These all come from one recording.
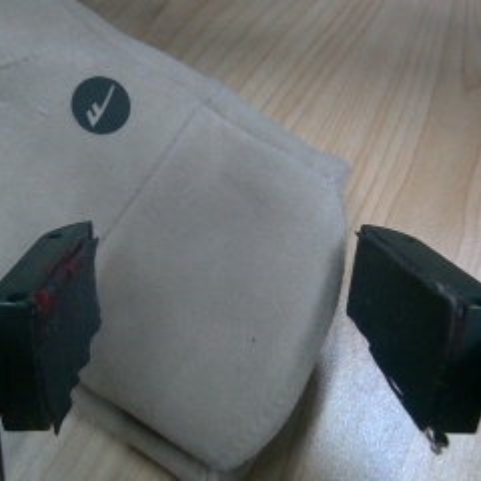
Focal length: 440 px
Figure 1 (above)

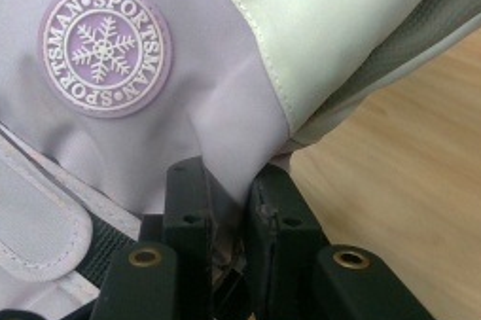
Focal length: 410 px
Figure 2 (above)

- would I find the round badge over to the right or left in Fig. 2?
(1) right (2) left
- (2)
